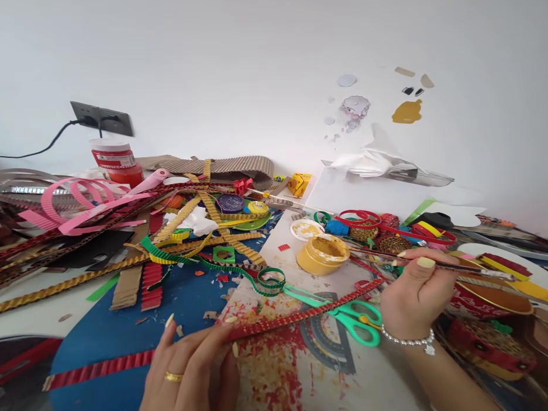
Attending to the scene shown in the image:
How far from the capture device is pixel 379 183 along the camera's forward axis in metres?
0.37

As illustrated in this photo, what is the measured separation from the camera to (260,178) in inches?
21.94

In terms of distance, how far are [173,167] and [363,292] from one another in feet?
1.73

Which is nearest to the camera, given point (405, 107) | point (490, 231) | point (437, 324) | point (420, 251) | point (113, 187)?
point (420, 251)

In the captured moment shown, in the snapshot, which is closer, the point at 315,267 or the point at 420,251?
the point at 420,251

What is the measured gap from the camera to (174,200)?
13.03 inches

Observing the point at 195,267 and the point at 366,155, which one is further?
the point at 366,155

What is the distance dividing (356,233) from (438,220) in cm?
21.7

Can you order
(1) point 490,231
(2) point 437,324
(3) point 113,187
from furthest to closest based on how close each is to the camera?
(1) point 490,231, (3) point 113,187, (2) point 437,324

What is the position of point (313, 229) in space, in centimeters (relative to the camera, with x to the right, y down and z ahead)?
(7.9, 6.2, 36.9)

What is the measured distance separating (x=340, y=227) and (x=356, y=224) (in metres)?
0.03

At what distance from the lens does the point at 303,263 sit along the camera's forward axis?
28.7cm

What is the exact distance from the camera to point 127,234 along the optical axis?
27.2 cm

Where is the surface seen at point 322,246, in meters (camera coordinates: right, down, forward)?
(0.082, 0.091, 0.309)

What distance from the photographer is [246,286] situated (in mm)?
243

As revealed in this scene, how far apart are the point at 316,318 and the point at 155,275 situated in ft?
0.70

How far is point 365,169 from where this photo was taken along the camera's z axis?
0.33 metres

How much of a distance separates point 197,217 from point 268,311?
0.620 feet

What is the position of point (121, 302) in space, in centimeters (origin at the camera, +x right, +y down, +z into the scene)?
(-16.6, 14.0, 20.3)

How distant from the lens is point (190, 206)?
0.998 feet

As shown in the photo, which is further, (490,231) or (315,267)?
(490,231)

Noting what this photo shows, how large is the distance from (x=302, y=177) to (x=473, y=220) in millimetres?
509

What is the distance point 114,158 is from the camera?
33.7 centimetres
